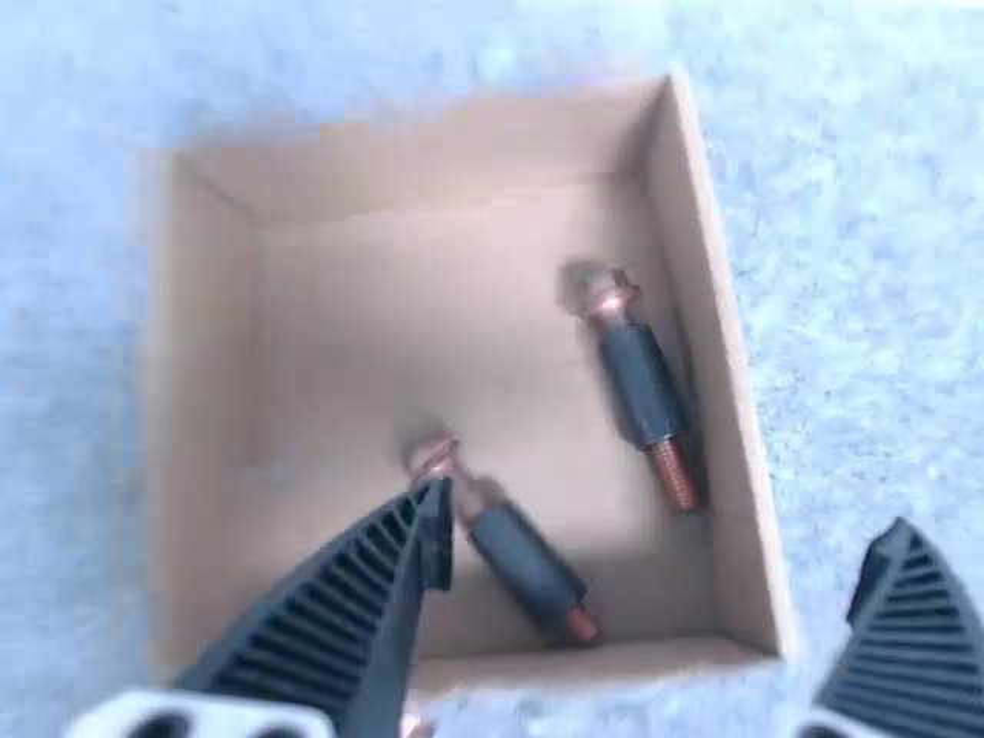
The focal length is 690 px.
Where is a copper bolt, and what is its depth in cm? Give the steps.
Position in the image: (668, 454)
Edge pixels: (661, 442), (689, 511)
Apparent size = sqrt((689 - 661)**2 + (511 - 442)**2) = 74 px
Real size ~ 2.2 cm
Distance = focal length * real size / apparent size = 690 * 2.2 / 74 = 20.5 cm
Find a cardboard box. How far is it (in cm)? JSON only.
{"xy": [357, 277], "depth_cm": 23.9}
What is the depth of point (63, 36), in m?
0.278
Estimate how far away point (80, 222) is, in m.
0.258
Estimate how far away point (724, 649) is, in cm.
17.9
